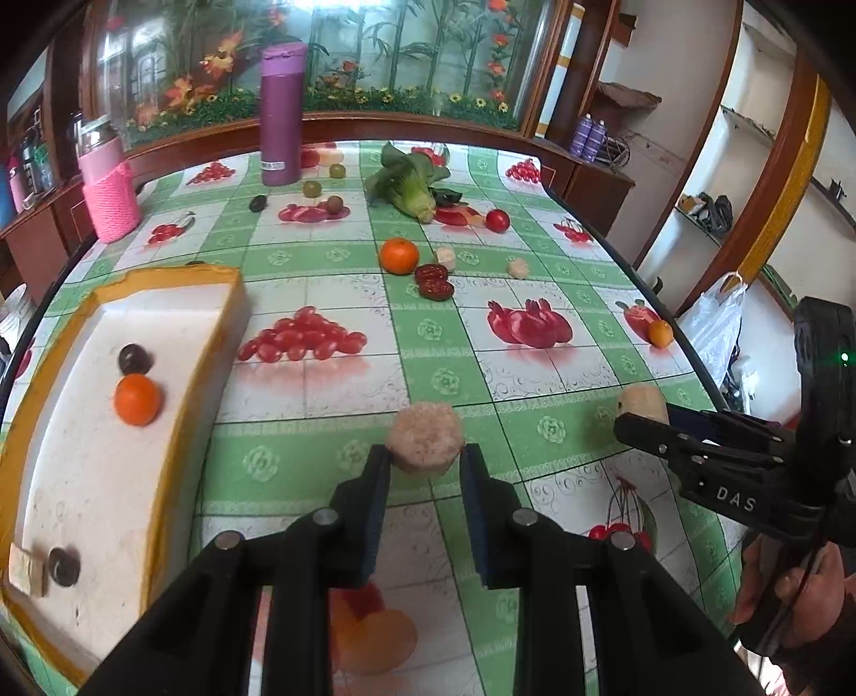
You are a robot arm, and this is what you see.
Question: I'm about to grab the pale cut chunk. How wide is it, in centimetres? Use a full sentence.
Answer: The pale cut chunk is approximately 3.0 centimetres in width.

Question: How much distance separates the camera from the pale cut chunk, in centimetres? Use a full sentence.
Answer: From the lens, the pale cut chunk is about 12.0 centimetres away.

